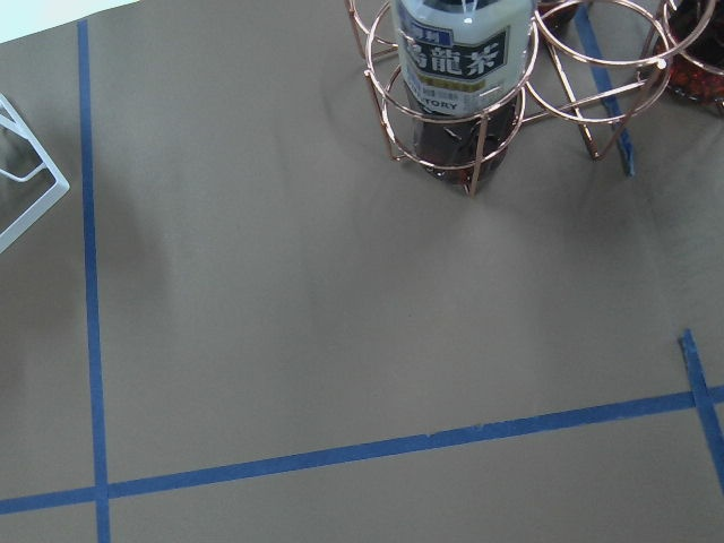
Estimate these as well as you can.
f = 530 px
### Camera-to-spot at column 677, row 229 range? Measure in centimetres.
33.8

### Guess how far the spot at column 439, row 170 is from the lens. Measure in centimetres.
35.1

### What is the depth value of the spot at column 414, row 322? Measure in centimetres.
35.6

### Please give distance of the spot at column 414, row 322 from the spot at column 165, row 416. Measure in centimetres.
18.9

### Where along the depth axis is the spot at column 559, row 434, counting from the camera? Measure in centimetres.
32.5

